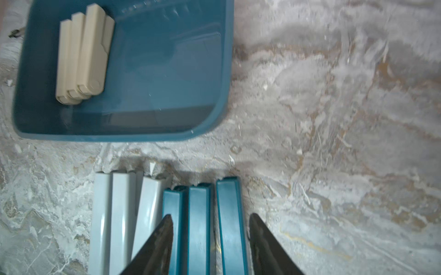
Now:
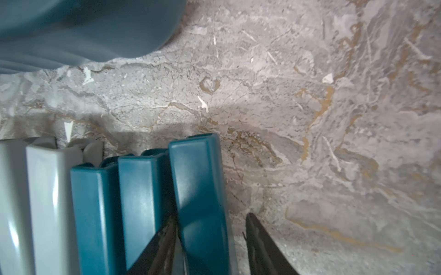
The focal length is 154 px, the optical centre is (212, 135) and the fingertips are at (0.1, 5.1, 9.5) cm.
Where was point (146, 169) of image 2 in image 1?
[203, 194]
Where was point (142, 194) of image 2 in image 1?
[200, 207]
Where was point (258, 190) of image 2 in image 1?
[263, 212]
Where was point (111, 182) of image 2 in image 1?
[183, 200]
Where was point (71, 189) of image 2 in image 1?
[162, 202]
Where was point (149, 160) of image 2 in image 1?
[205, 189]
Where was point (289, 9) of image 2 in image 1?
[277, 115]
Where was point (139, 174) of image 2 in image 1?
[200, 196]
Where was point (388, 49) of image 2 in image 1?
[329, 140]
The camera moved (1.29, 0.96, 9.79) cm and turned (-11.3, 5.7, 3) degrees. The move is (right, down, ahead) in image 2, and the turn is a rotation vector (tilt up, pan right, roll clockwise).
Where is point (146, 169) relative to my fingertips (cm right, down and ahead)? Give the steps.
In image 1: (203, 194)
Lens distortion: small
Without the rotation = (203, 194) rotated by (11.3, -5.7, -3) degrees = (191, 162)
Disparity in x = 191 - 146 = 45 px
Pixels from centre = 191 - 212 = -21 px
Depth = (focal length * move right - pixels from centre * move ahead) / disparity = (154 * 1.29 - (-21) * 9.79) / 45 = (198.66 - (-205.59)) / 45 = 404.25 / 45 = 9.0 cm
Right of the camera ≈ -3.8 cm
Down from the camera ≈ 1.8 cm
Offset = (right, down, depth) - fingertips = (-3.8, 1.8, 9.0) - (0.1, 5.1, 9.5) = (-3.9, -3.3, -0.5) cm
Would closing now pinch that exact spot? no
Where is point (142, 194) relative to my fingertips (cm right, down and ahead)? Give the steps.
In image 1: (200, 207)
Lens distortion: small
Without the rotation = (200, 207) rotated by (11.3, -5.7, -3) degrees = (189, 174)
Disparity in x = 189 - 142 = 47 px
Pixels from centre = 189 - 212 = -23 px
Depth = (focal length * move right - pixels from centre * move ahead) / disparity = (154 * 1.29 - (-23) * 9.79) / 47 = (198.66 - (-225.17)) / 47 = 423.83 / 47 = 9.0 cm
Right of the camera ≈ -4.1 cm
Down from the camera ≈ 3.2 cm
Offset = (right, down, depth) - fingertips = (-4.1, 3.2, 9.0) - (0.1, 5.1, 9.5) = (-4.2, -1.9, -0.5) cm
Would closing now pinch that exact spot? no
